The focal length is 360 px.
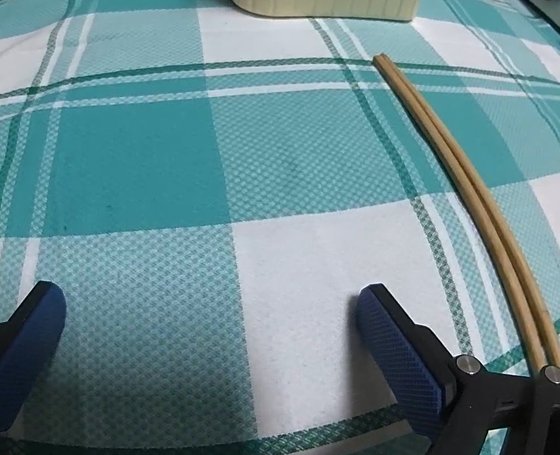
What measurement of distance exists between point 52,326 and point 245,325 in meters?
0.061

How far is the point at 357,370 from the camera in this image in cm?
11.0

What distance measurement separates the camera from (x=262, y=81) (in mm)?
173

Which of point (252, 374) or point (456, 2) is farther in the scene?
point (456, 2)

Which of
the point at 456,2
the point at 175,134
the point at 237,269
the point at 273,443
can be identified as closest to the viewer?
the point at 273,443

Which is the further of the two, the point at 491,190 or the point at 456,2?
the point at 456,2

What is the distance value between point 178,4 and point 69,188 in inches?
6.54

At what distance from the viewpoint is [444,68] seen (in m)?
0.214

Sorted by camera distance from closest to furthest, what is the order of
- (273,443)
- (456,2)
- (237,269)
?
(273,443) < (237,269) < (456,2)

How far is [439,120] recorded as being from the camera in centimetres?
17.2

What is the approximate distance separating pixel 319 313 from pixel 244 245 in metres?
0.035

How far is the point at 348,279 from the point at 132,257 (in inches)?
2.99

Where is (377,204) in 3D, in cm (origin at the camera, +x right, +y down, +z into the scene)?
(4.0, -0.9, 14.4)

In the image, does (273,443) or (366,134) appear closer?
(273,443)

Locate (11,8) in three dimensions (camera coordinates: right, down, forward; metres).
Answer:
(-0.218, -0.183, 0.193)

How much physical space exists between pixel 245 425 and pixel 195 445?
0.053ft

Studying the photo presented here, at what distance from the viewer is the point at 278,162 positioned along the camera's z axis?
0.147m

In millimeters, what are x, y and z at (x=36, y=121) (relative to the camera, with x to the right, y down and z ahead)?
(-116, -50, 137)

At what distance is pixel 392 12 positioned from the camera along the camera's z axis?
0.233 metres

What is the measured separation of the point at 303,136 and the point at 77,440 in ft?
0.484

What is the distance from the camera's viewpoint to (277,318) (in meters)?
0.114

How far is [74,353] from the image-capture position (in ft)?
0.312

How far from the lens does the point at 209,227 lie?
12.7cm
